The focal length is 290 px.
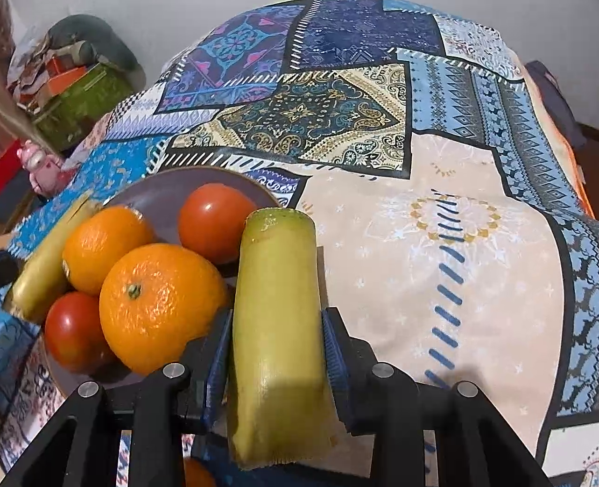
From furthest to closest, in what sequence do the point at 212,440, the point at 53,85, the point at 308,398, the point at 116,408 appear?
the point at 53,85 → the point at 212,440 → the point at 308,398 → the point at 116,408

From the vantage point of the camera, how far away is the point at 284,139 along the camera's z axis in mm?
256

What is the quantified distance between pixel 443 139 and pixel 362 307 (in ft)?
0.67

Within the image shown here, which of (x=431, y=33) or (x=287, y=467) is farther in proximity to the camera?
(x=431, y=33)

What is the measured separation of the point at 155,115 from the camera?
37.5 centimetres

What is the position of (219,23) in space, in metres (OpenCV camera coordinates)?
(-0.342, -1.013, 1.005)

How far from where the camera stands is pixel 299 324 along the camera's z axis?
0.10 m

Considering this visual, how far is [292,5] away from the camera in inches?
15.62

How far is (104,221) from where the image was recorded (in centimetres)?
13.6

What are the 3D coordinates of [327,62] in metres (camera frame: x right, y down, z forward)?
(0.041, -0.234, 0.320)

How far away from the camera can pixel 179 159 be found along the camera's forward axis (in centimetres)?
26.8

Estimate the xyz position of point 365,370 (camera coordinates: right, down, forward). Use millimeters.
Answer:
(21, 38, 79)

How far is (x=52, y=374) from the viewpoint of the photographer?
11.9 centimetres

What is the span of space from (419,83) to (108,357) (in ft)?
1.22

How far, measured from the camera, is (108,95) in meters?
1.13

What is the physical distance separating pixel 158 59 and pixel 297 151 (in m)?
1.47

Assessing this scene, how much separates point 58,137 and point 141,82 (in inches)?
22.38

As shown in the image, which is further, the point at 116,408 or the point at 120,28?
the point at 120,28

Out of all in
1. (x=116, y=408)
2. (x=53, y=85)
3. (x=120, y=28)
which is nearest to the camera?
(x=116, y=408)

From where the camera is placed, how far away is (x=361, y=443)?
0.341 ft

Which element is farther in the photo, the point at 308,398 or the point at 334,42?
the point at 334,42

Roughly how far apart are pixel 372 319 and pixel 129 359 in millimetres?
113

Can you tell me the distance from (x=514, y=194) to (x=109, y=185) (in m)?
0.41
